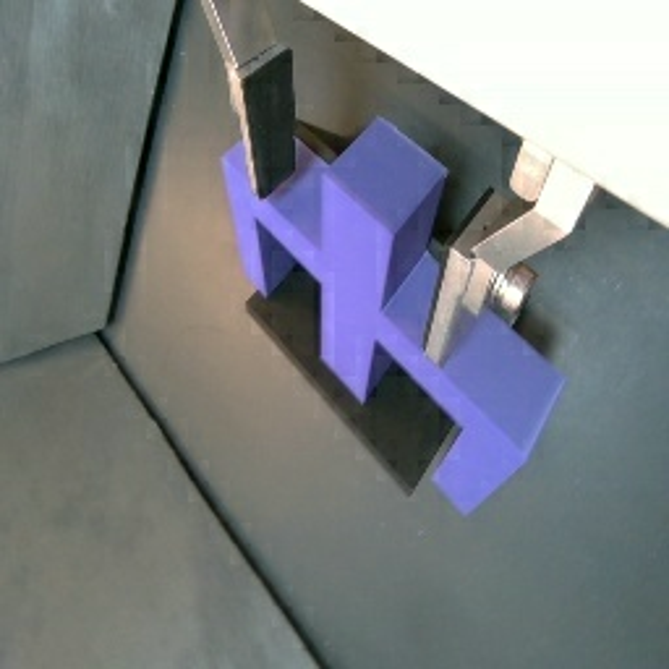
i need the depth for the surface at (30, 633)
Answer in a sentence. The distance between the lens and the surface at (30, 633) is 29.7 centimetres.
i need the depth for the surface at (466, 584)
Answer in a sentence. The distance between the lens and the surface at (466, 584) is 22.9 centimetres.
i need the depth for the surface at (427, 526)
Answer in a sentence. The distance between the lens and the surface at (427, 526) is 23.7 centimetres.
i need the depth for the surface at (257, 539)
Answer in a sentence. The distance between the lens and the surface at (257, 539) is 31.3 centimetres.
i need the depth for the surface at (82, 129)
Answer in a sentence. The distance between the lens and the surface at (82, 129) is 29.5 centimetres.
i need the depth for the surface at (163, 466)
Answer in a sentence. The distance between the lens and the surface at (163, 466) is 33.7 centimetres.
